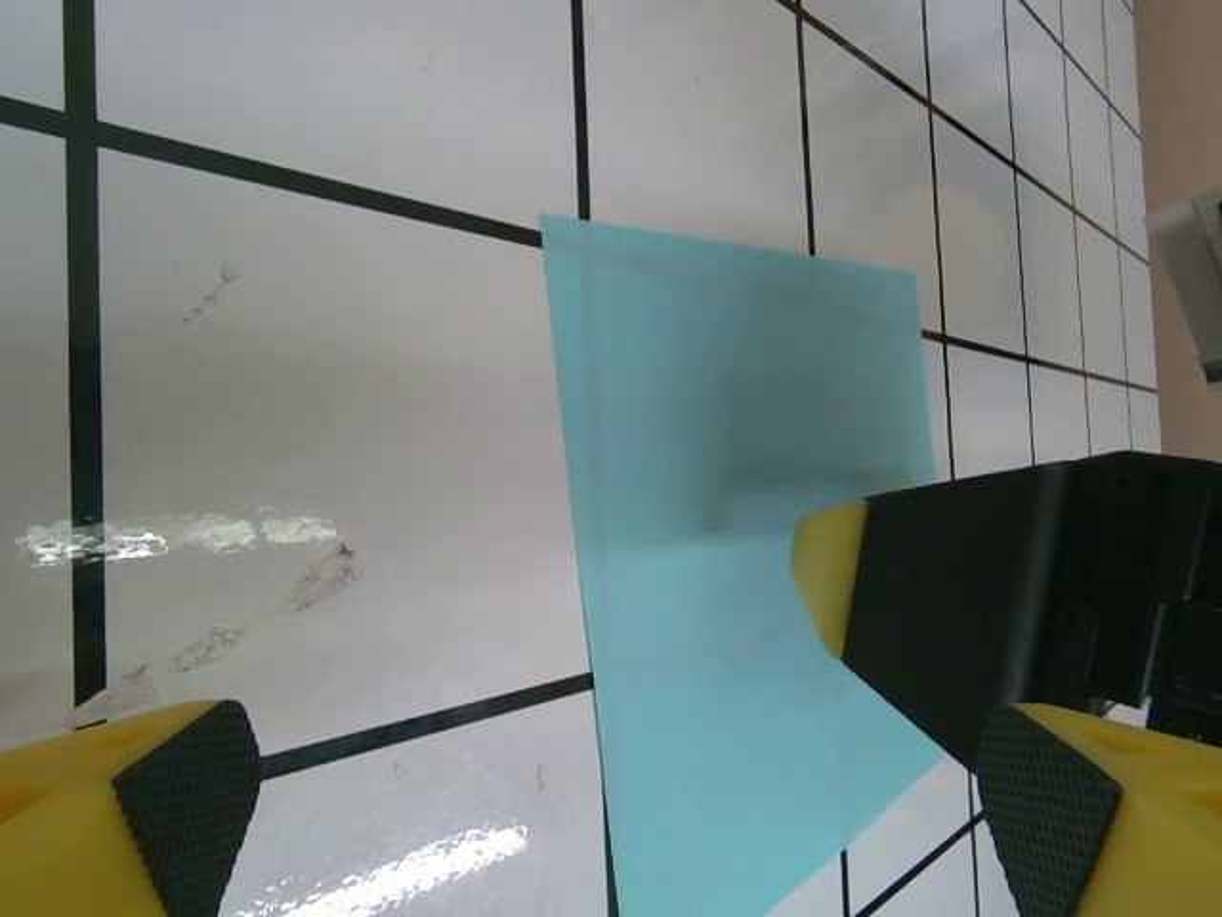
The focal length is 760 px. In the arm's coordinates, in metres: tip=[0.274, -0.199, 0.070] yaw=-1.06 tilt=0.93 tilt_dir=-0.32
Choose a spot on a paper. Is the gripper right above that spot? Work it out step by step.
Paper: pixel (745, 383)
Spot straight below the gripper: (379, 676)
Error right in the image ≈ 0.110 m
Error up in the image ≈ 0.070 m
Image right, in the arm's axes = (cos(yaw), sin(yaw)) = (cos(-1.06), sin(-1.06)) = (0.489, -0.872)
Image up, in the arm's axes = (-sin(yaw), cos(yaw)) = (0.872, 0.489)
Move = error right × image right + error up × image up = 0.110 × (0.489, -0.872) + 0.070 × (0.872, 0.489) = (0.115, -0.062) m
Target = tip + move = (0.274, -0.199) + (0.115, -0.062) = (0.389, -0.261) m
Length of the move = √(0.115² + (-0.062)²) = 0.131 m
Lined up (within 0.02 m)? 0.131 ≥ 0.02, so no
